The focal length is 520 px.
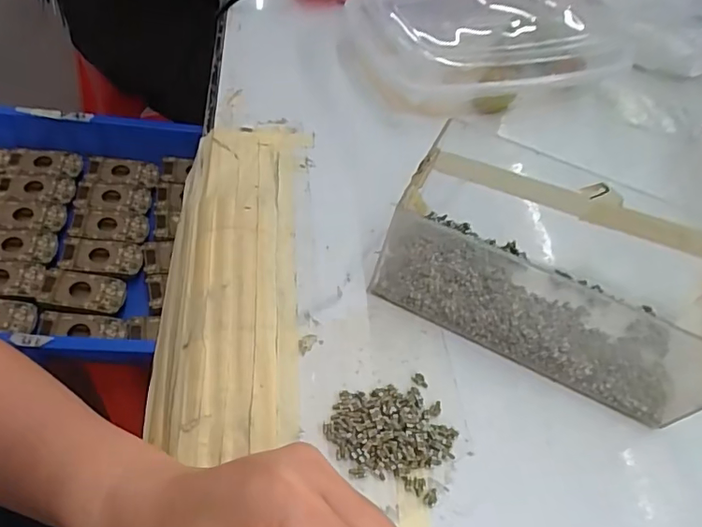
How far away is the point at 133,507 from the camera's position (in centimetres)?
16.9

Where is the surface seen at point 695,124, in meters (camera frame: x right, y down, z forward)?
(0.283, -0.113, 0.508)

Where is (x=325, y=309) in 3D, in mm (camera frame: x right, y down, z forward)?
(-17, 28, 310)

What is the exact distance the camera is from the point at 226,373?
260mm

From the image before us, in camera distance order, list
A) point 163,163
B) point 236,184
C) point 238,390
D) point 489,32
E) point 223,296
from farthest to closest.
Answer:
1. point 163,163
2. point 489,32
3. point 236,184
4. point 223,296
5. point 238,390

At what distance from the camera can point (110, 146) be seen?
0.720m

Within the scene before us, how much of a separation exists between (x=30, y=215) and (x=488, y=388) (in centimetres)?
60.6

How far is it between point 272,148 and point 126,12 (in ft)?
1.886

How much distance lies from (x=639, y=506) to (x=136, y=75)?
87.8 cm

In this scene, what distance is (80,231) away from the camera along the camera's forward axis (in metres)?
0.632

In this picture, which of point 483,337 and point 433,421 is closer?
point 433,421

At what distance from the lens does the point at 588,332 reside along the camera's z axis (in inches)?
13.05

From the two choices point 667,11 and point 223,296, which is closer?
point 223,296

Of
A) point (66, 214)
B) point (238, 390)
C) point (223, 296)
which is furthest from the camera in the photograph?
point (66, 214)

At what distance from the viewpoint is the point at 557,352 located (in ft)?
0.984

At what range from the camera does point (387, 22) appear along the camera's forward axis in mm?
472

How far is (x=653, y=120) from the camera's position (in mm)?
502

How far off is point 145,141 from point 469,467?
0.632 meters

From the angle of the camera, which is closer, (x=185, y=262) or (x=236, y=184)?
(x=185, y=262)

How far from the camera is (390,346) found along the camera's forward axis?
302 millimetres

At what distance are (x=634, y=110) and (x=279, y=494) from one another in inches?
18.50

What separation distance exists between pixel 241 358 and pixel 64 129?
1.982 feet

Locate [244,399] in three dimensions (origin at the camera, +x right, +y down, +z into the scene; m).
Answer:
(-0.054, 0.069, 0.253)
